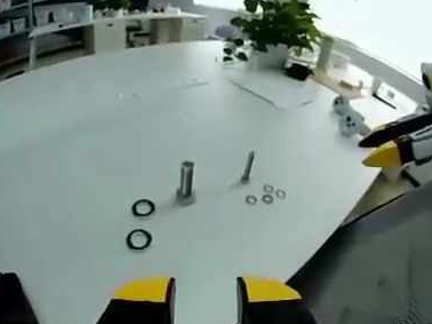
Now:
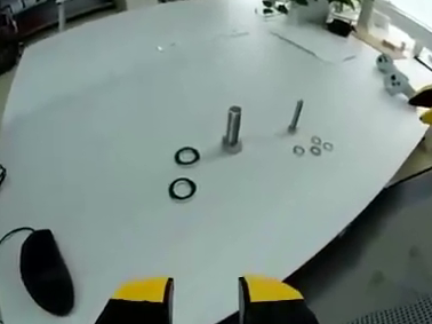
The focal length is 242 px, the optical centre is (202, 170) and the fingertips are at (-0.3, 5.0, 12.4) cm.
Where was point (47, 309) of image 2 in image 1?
out of view
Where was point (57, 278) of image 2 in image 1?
[25, 320]
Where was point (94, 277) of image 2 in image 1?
[58, 321]
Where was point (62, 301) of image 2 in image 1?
out of view
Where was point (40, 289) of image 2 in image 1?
out of view
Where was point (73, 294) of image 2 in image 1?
out of view
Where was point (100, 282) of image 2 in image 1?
out of view
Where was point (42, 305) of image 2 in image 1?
out of view
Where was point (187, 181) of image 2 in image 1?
[143, 232]
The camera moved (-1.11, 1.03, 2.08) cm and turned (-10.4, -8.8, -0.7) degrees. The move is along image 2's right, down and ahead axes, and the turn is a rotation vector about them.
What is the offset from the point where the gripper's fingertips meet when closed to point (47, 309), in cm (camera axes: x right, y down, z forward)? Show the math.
In image 1: out of view, so can't triangulate
Depth ~ 19.4 cm
Right of the camera ~ -17.1 cm
Down from the camera ~ 15.3 cm
From the fingertips = (right, down, depth) - fingertips = (-17.1, 15.3, 19.4) - (-0.3, 5.0, 12.4) = (-16.8, 10.3, 7.0) cm
If I closed now, would that point be between the fingertips? no
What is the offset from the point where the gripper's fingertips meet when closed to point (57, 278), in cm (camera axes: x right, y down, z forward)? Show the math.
In image 1: (25, 320)
Lens distortion: too large to triangulate
Depth ~ 21.9 cm
Right of the camera ~ -16.4 cm
Down from the camera ~ 12.2 cm
From the fingertips = (right, down, depth) - fingertips = (-16.4, 12.2, 21.9) - (-0.3, 5.0, 12.4) = (-16.1, 7.2, 9.5) cm
If I closed now, would that point be between the fingertips? no
